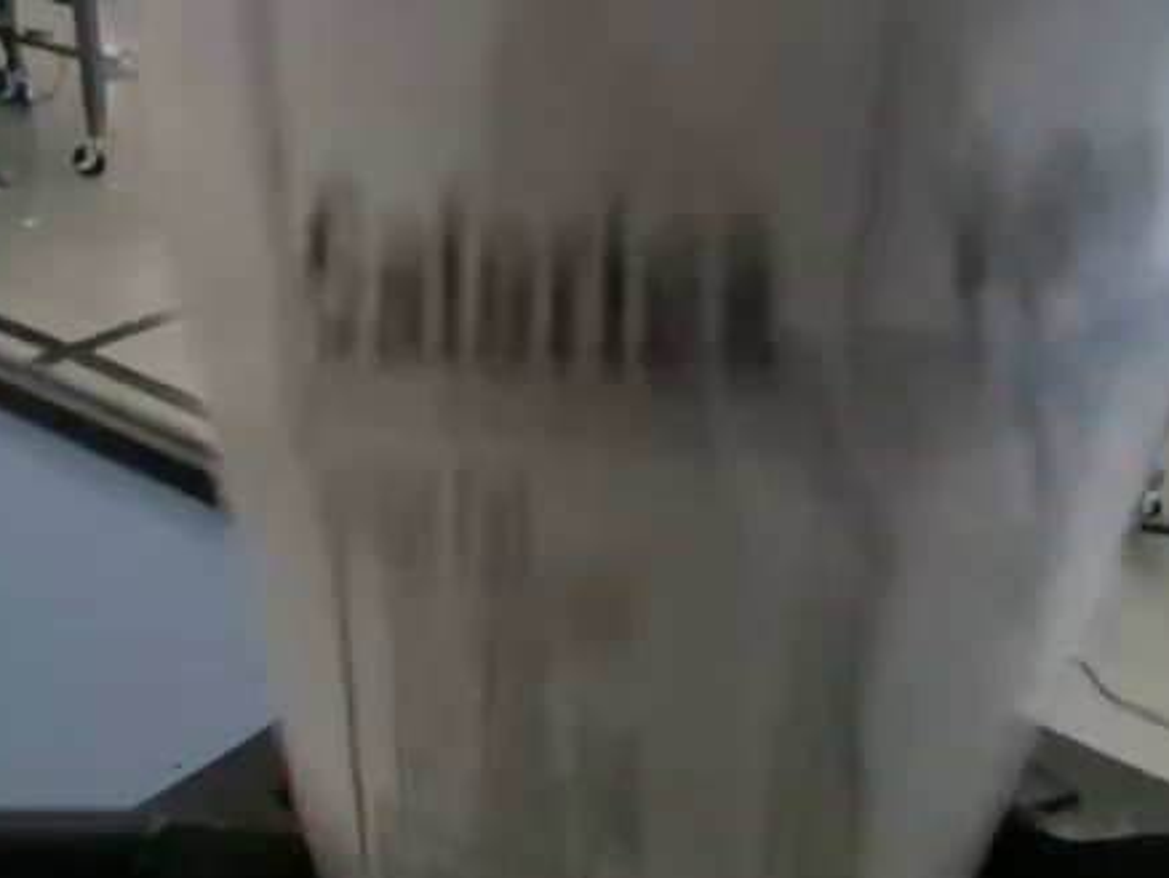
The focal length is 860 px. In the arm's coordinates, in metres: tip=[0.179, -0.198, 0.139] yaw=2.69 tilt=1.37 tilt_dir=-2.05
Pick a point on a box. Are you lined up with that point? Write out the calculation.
Box: pixel (657, 455)
Going straight down, the gripper lands: below the picture
Error right in the picture ≈ -0.012 m
Error up in the picture ≈ -0.048 m (measured parallel to the ground, though from here the point appears above the landing spot)
Picture right, in the arm's axes = (cos(yaw), sin(yaw)) = (cos(2.69), sin(2.69)) = (-0.900, 0.436)
Picture up, in the arm's axes = (-sin(yaw), cos(yaw)) = (-0.436, -0.900)
Move = error right × picture right + error up × picture up = -0.012 × (-0.900, 0.436) + (-0.048) × (-0.436, -0.900) = (0.032, 0.038) m
New position = tip + move = (0.179, -0.198) + (0.032, 0.038) = (0.211, -0.160) m
Length of the move = √(0.032² + 0.038²) = 0.050 m
Lined up (within 0.02 m)? 0.050 ≥ 0.02, so no
